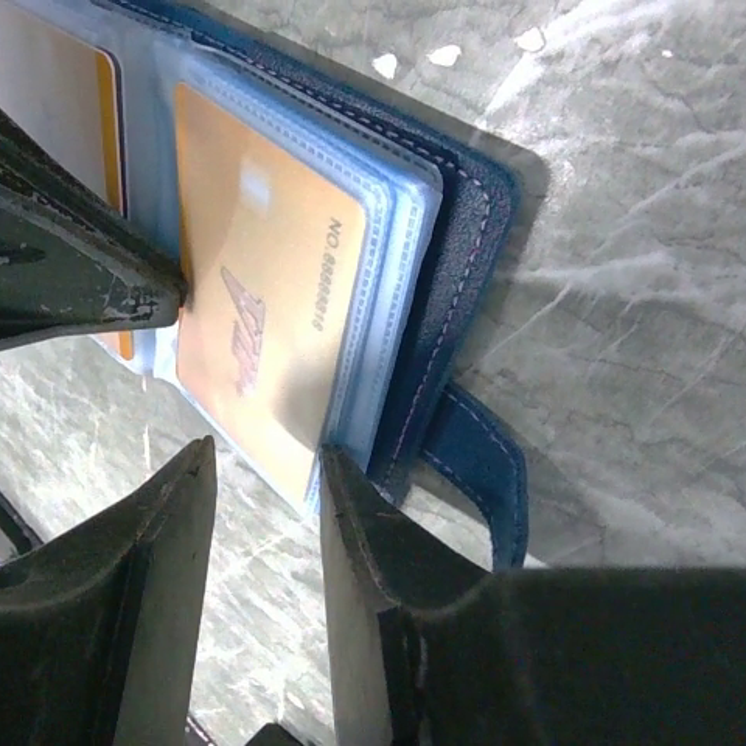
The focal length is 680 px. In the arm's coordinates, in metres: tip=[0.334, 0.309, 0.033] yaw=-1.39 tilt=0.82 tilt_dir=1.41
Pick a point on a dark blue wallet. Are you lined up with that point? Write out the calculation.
Dark blue wallet: pixel (440, 428)
Where the gripper would land, going straight down: (291, 436)
Error right in the picture ~ 0.031 m
Error up in the picture ~ 0.017 m
Picture right, in the arm's axes = (cos(yaw), sin(yaw)) = (cos(-1.39), sin(-1.39)) = (0.180, -0.984)
Picture up, in the arm's axes = (-sin(yaw), cos(yaw)) = (0.984, 0.180)
Move = error right * picture right + error up * picture up = 0.031 * (0.180, -0.984) + 0.017 * (0.984, 0.180) = (0.022, -0.027) m
New position = tip + move = (0.334, 0.309) + (0.022, -0.027) = (0.356, 0.282) m
Length of the move = sqrt(0.022**2 + (-0.027)**2) = 0.035 m
Lined up (within 0.02 m)? 0.035 >= 0.02, so no
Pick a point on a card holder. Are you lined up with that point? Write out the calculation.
Card holder: pixel (174, 45)
Where the gripper would land, going straight down: (291, 436)
Error right in the picture ~ -0.031 m
Error up in the picture ~ 0.078 m
Picture right, in the arm's axes = (cos(yaw), sin(yaw)) = (cos(-1.39), sin(-1.39)) = (0.180, -0.984)
Picture up, in the arm's axes = (-sin(yaw), cos(yaw)) = (0.984, 0.180)
Move = error right * picture right + error up * picture up = -0.031 * (0.180, -0.984) + 0.078 * (0.984, 0.180) = (0.071, 0.045) m
New position = tip + move = (0.334, 0.309) + (0.071, 0.045) = (0.405, 0.354) m
Length of the move = sqrt(0.071**2 + 0.045**2) = 0.084 m
Lined up (within 0.02 m)? 0.084 >= 0.02, so no
